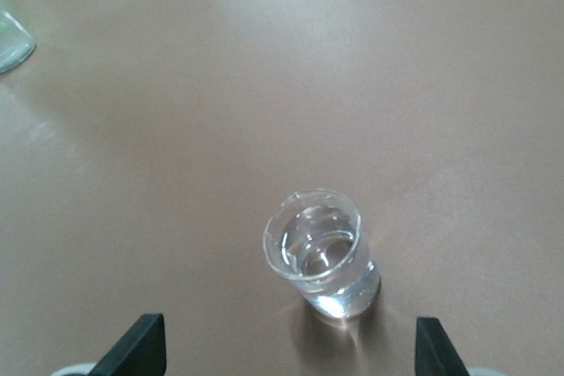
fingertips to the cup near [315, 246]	97mm.
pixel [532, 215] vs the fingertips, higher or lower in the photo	Higher.
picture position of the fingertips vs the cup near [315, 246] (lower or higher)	Lower.
